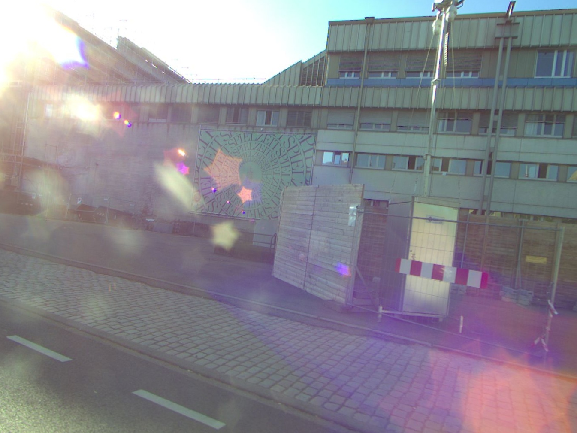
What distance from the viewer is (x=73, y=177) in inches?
1456

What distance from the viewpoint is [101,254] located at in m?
12.5

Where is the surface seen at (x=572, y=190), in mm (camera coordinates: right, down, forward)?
(16367, -1405, 25136)

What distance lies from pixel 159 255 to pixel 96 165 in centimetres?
2611

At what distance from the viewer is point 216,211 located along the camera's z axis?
1267 inches

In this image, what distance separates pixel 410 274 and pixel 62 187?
37.4 metres

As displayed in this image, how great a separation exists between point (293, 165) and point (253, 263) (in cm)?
1631

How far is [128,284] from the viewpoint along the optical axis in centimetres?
866

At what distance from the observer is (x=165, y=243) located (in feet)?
63.6

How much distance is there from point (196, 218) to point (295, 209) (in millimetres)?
22661

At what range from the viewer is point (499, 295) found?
1369 centimetres

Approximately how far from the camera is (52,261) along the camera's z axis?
1061cm

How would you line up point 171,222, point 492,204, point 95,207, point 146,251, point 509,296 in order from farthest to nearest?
point 95,207
point 171,222
point 492,204
point 146,251
point 509,296

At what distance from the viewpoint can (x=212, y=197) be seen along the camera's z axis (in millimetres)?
32423

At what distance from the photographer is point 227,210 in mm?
31896

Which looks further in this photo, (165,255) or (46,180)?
(46,180)

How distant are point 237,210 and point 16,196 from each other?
17.2 meters

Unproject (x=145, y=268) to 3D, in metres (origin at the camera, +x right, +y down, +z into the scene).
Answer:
(-3.72, 1.31, 10.84)

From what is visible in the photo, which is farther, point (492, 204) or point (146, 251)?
point (492, 204)

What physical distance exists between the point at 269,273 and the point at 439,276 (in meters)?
6.17

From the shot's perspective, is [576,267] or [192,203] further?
[192,203]

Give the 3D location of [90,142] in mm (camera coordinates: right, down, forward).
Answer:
(-17282, -6161, 36654)

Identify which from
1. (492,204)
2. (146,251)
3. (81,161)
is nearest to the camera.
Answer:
(146,251)
